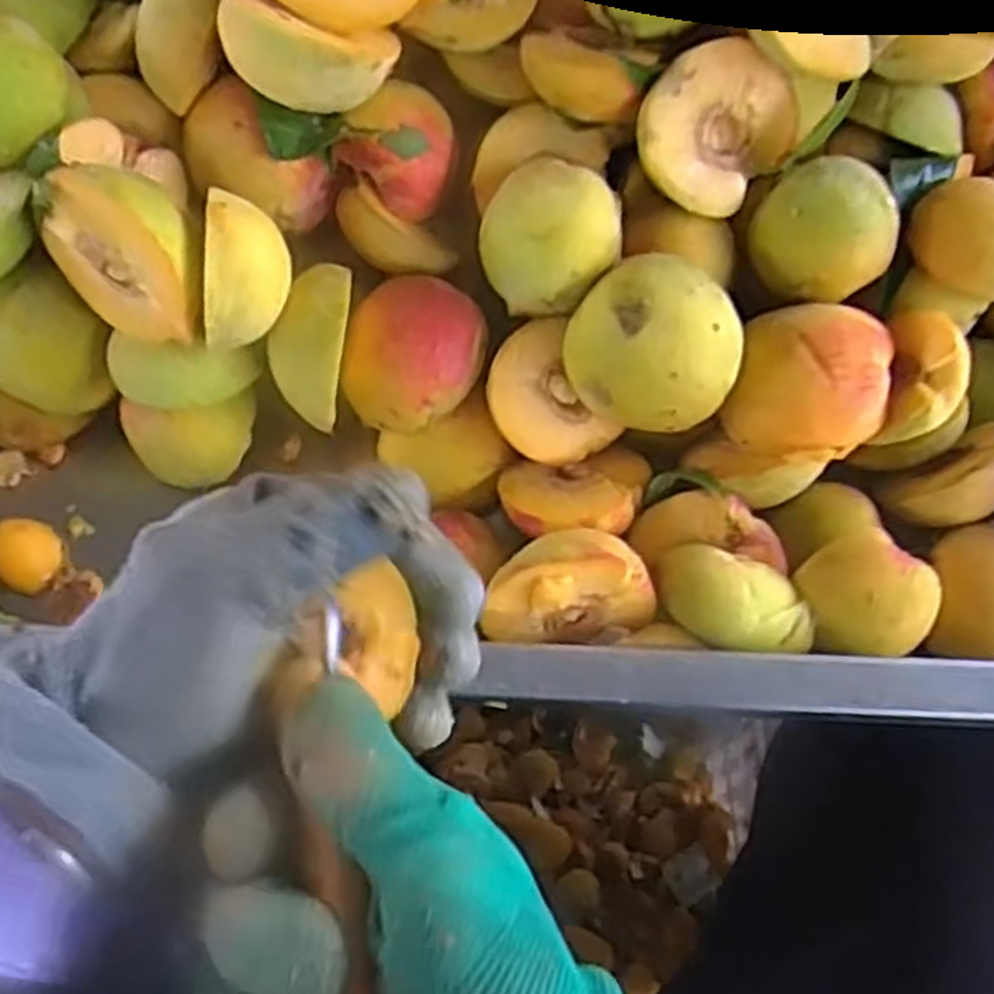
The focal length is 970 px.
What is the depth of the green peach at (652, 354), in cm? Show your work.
Edge pixels: (561, 346), (743, 346)
Real size ≈ 7.4 cm
Size in the image = 743 − 561 = 182 px
Distance from the camera = focal length × real size ÷ size in the image = 970 × 7.4 ÷ 182 = 39.4 cm
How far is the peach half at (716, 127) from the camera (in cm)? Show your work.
Edge pixels: (773, 62), (658, 190)
Real size ≈ 7.2 cm
Size in the image = √((773 − 658)² + (190 − 62)²) = 172 px
Distance from the camera = focal length × real size ÷ size in the image = 970 × 7.2 ÷ 172 = 40.6 cm
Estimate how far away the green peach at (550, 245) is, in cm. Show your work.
Edge pixels: (548, 155), (548, 315)
Real size ≈ 6.7 cm
Size in the image = 315 − 155 = 160 px
Distance from the camera = focal length × real size ÷ size in the image = 970 × 6.7 ÷ 160 = 40.6 cm
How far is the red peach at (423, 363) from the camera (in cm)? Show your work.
Edge pixels: (413, 274), (413, 431)
Real size ≈ 7.0 cm
Size in the image = 431 − 274 = 157 px
Distance from the camera = focal length × real size ÷ size in the image = 970 × 7.0 ÷ 157 = 43.2 cm
